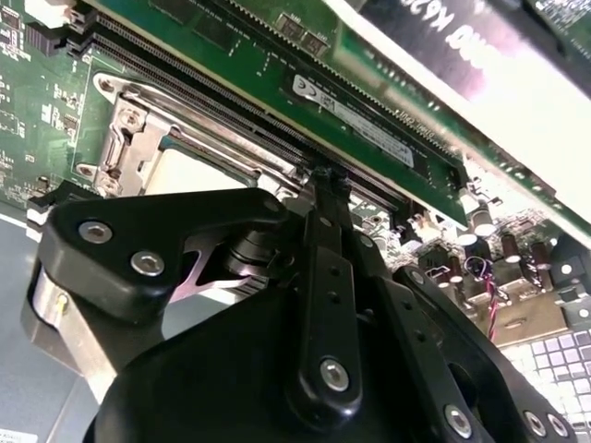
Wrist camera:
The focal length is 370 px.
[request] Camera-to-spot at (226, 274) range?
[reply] 4.3 inches
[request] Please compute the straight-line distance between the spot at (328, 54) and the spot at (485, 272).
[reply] 4.7 inches
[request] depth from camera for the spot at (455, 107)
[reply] 1.9 inches
